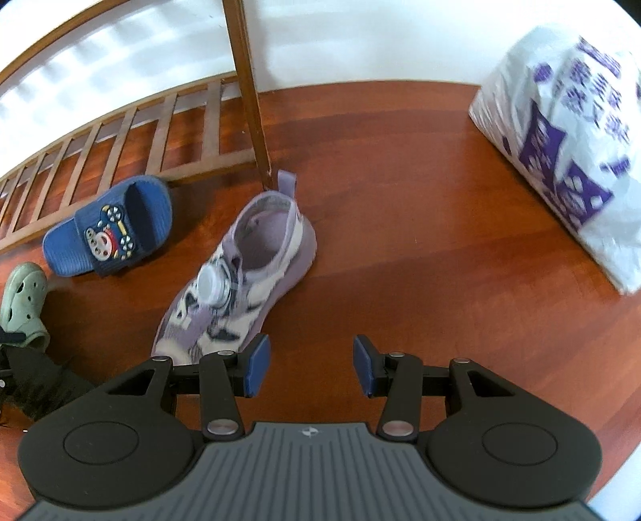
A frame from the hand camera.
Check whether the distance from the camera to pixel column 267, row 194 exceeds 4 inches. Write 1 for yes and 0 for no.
1
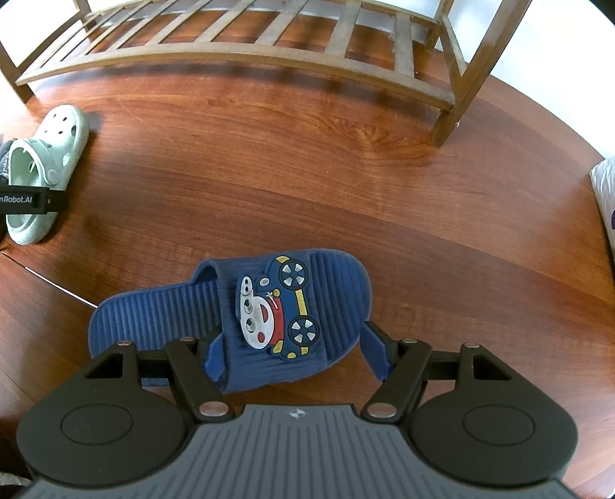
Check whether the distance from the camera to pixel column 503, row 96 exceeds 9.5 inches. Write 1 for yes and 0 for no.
1
